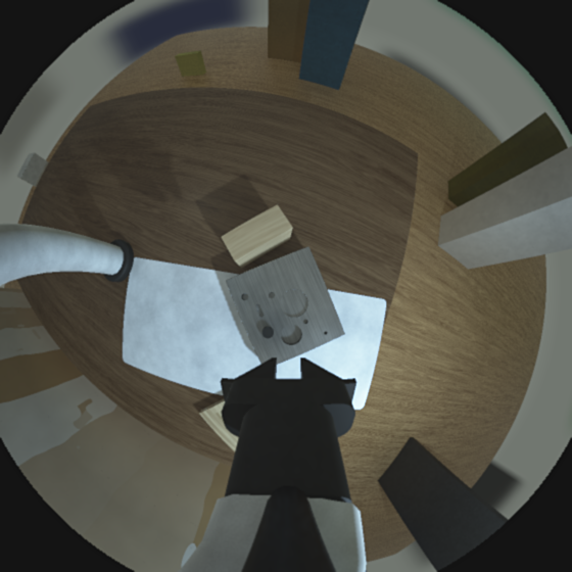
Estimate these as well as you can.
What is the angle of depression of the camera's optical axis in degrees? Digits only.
85

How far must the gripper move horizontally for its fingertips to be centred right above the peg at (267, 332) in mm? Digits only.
24

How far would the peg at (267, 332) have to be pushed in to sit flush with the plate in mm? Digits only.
8

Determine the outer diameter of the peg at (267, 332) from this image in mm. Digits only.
18

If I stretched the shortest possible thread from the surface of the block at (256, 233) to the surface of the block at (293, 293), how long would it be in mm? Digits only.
15

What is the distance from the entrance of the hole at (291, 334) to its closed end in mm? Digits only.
10

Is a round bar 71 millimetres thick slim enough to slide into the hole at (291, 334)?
no

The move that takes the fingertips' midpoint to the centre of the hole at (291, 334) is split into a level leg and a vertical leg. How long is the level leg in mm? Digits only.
13

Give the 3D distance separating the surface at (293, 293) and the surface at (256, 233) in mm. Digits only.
107

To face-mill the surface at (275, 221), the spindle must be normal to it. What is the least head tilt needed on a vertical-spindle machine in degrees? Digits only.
0

